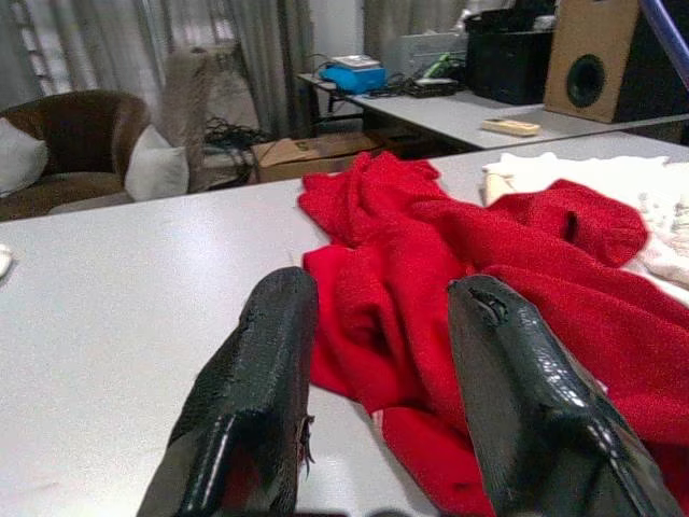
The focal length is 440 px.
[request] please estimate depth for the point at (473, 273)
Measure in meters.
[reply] 0.310 m
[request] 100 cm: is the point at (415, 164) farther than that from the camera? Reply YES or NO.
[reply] NO
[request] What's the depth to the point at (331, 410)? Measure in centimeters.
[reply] 30.1 cm
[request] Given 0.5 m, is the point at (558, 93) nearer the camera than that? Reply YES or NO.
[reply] NO
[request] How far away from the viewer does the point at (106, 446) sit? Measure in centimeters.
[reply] 28.5 cm
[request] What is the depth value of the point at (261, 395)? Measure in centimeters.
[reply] 6.1 cm
